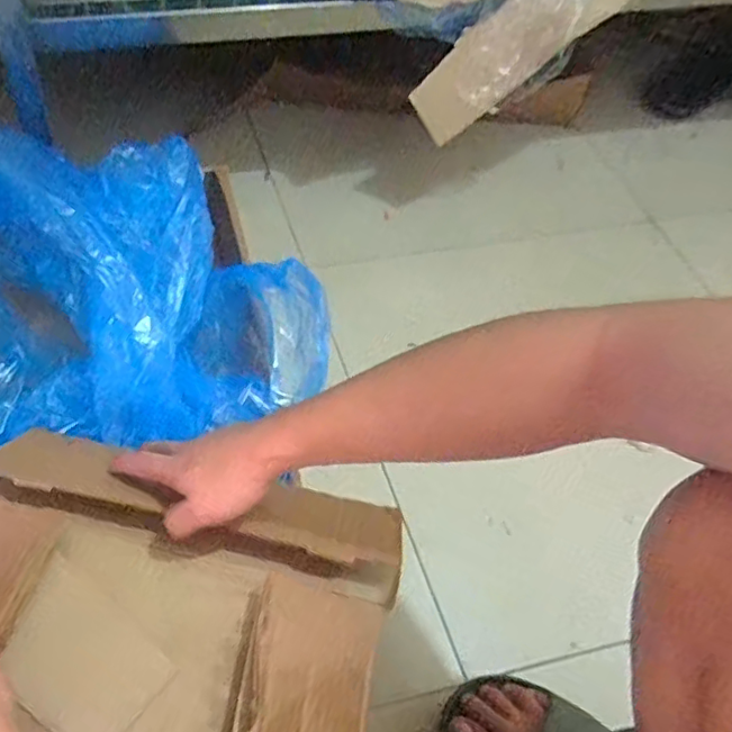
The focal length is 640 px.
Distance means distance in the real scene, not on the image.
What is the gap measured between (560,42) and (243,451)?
33.36 inches

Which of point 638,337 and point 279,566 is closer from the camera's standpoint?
point 638,337

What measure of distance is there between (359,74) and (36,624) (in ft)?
3.090

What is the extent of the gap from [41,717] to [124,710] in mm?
60

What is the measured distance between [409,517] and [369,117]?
0.754 metres

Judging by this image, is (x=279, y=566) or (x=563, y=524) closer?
(x=279, y=566)

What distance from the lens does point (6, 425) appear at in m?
0.639

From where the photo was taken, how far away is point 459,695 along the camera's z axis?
2.068 ft

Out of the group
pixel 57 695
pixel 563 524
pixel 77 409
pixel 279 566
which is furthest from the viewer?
pixel 563 524

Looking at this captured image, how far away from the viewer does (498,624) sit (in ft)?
2.368

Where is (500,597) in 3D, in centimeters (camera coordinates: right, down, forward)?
(14.7, 26.5, 74.2)

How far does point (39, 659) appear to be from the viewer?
437mm

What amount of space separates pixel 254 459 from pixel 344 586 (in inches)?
5.88

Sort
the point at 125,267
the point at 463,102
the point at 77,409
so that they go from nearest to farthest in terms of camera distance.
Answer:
the point at 77,409 → the point at 125,267 → the point at 463,102

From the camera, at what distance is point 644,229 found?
120.2 centimetres

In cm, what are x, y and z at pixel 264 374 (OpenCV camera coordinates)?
(-11.2, 1.2, 68.4)

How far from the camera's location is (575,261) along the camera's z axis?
1141 millimetres

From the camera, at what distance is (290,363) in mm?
677

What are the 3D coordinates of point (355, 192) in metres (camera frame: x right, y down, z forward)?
(-0.027, -0.284, 1.114)

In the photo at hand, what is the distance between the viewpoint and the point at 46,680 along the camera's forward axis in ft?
1.414

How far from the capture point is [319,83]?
1.127 meters

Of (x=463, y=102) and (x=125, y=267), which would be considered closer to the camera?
(x=125, y=267)

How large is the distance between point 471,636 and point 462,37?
2.543 ft
